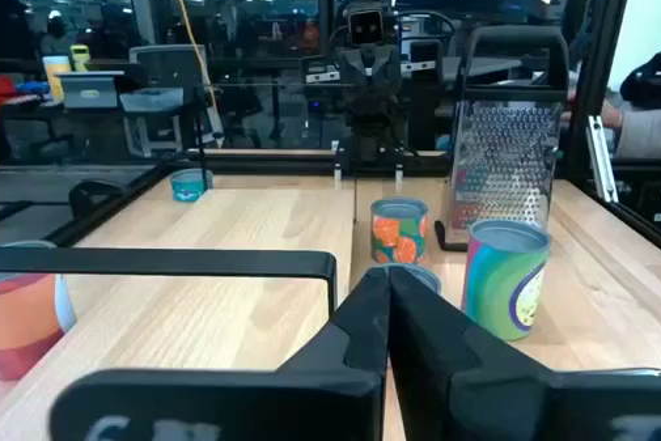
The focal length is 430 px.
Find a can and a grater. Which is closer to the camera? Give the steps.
Can: at (507, 244), depth ≈ 35.0 cm
Grater: at (504, 132), depth ≈ 45.6 cm
Comparison: 35.0 < 45.6
Closer: can
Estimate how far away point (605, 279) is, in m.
0.441
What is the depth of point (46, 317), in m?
0.318
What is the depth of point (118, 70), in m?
2.092
